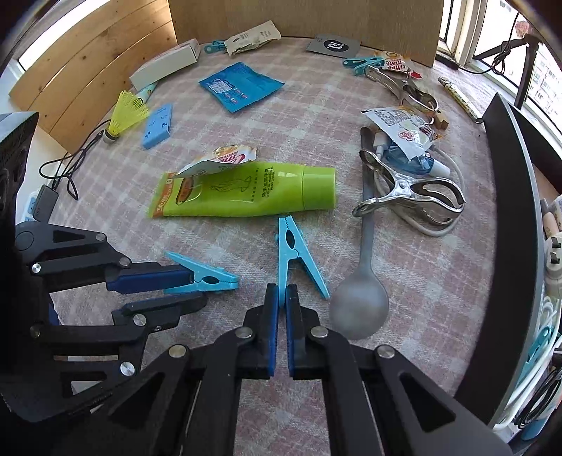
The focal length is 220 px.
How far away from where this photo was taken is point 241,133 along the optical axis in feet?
0.584

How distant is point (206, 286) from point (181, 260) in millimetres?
23

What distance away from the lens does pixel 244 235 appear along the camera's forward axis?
5.66 inches

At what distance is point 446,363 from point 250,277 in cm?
14.7

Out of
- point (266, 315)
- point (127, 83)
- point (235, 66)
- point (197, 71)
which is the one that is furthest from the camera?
point (127, 83)

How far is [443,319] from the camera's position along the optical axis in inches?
4.06

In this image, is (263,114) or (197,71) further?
(197,71)

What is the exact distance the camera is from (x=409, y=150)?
12.7cm

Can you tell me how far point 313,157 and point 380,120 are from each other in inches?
2.54

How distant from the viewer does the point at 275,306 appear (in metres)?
0.096

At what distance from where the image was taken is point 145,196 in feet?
0.570

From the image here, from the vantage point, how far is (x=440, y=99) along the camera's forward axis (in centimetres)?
16.5

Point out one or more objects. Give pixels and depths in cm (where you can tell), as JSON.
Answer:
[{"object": "blue packet", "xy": [241, 86], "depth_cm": 20.3}, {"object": "black bin wall", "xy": [516, 196]}, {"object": "metal clamp", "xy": [411, 200], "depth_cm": 11.6}, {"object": "grey spoon", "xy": [362, 302], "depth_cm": 11.6}]

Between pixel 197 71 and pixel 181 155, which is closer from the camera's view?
pixel 181 155

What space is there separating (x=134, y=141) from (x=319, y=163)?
0.235m

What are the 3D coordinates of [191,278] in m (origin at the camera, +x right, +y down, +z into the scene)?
(-0.055, 0.027, 0.121)

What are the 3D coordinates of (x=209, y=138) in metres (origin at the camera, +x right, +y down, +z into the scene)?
(-0.068, -0.091, 0.184)

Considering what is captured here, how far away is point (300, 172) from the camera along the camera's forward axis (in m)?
0.126
